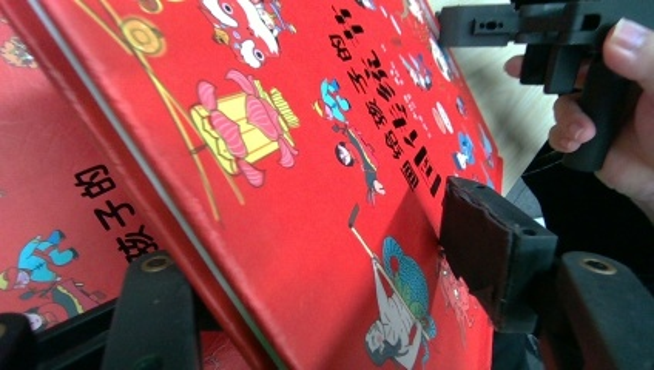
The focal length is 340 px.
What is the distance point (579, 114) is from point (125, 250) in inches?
11.25

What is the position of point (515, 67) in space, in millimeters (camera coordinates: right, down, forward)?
(152, -95, 266)

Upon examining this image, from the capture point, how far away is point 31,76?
97 millimetres

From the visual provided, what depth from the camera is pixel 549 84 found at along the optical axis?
0.726 ft

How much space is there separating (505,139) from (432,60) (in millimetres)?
125

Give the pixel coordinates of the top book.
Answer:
(309, 154)

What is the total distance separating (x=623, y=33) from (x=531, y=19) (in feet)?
0.149

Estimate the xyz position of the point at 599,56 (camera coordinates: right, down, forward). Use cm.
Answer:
(18.4, -8.7, 22.3)

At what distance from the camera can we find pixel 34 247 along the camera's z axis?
0.089 metres

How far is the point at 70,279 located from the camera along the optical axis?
91 millimetres

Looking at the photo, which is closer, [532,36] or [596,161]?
[532,36]

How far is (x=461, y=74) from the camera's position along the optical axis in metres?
0.245

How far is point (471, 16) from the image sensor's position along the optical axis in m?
0.200

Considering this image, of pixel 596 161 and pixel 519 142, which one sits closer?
pixel 596 161

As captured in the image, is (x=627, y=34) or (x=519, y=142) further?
(x=519, y=142)

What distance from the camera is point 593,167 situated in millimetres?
249

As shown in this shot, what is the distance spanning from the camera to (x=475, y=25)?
0.200m
